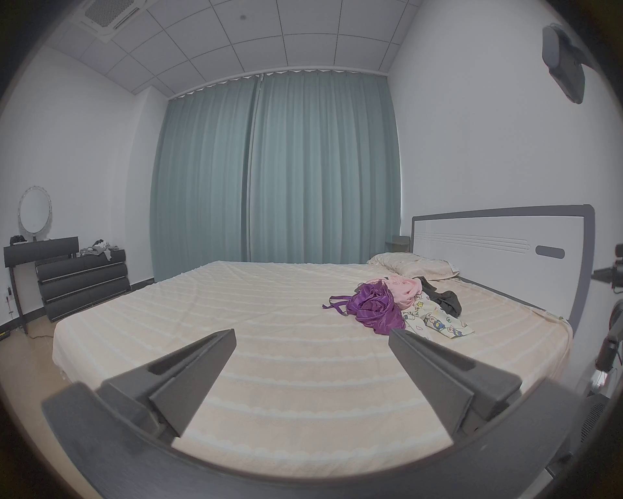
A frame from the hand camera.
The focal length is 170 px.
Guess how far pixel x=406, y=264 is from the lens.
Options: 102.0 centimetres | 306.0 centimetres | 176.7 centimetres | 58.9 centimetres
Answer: 102.0 centimetres
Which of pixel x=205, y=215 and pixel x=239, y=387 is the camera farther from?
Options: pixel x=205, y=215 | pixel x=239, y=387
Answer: pixel x=205, y=215
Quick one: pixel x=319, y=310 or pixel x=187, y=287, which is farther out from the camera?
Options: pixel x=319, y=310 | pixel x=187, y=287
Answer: pixel x=187, y=287
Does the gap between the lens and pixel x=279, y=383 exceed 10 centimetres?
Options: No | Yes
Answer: Yes
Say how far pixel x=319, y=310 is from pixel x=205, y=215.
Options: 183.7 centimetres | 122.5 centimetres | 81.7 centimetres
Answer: 183.7 centimetres
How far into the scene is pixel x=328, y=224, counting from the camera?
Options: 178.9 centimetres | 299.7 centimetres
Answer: 178.9 centimetres
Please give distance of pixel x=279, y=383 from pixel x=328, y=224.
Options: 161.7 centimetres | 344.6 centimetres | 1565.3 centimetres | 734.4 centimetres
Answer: 161.7 centimetres
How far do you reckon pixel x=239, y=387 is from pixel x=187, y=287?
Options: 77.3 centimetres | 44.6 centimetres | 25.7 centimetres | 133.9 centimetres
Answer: 77.3 centimetres
